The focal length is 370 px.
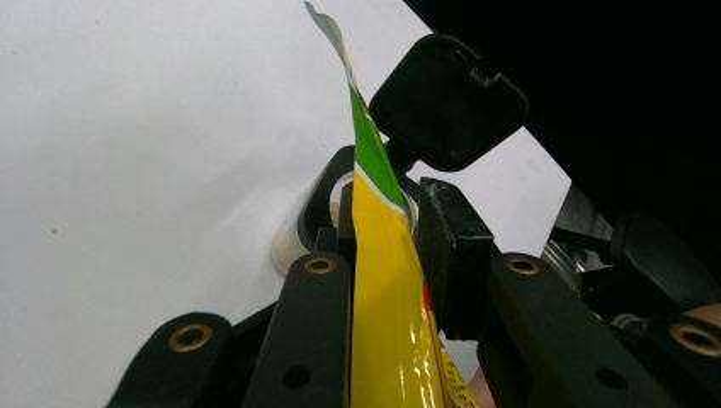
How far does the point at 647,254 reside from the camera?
357 mm

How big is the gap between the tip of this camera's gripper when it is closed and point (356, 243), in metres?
0.03

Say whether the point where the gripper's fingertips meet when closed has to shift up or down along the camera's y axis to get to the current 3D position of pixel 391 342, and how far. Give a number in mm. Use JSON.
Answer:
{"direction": "down", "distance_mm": 25}

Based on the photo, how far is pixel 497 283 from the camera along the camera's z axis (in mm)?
73

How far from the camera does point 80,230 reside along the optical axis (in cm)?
22.1

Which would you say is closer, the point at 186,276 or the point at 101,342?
the point at 101,342

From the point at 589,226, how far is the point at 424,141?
1.50m

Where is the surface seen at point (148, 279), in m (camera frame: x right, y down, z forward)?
(-0.132, 0.047, 0.228)

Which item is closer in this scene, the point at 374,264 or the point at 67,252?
the point at 374,264

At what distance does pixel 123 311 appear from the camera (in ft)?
0.71

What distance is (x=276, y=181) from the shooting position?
0.947 feet

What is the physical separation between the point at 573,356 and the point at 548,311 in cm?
1.0

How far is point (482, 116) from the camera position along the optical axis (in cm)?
20.2

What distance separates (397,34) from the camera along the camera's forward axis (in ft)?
1.35

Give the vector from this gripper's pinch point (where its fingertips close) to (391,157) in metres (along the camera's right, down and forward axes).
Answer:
(0.011, -0.033, 0.131)

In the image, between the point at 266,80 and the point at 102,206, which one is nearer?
the point at 102,206

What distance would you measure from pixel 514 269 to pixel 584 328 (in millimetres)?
18

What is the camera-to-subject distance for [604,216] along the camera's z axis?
1411mm

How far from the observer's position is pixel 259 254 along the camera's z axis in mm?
264

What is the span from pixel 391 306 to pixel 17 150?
0.26 metres

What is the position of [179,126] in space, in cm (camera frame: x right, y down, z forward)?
(-13.2, -5.7, 26.9)

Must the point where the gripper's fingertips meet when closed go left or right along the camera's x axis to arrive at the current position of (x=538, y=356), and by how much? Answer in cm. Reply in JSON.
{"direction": "right", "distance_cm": 1.7}

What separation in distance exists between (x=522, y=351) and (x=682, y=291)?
16.47 inches

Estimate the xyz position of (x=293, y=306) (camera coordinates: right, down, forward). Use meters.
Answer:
(-0.012, 0.018, 0.064)

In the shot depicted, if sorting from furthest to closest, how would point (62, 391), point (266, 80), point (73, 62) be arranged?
point (266, 80) → point (73, 62) → point (62, 391)

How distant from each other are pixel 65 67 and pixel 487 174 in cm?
37.3

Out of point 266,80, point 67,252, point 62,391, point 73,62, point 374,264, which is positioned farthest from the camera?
point 266,80
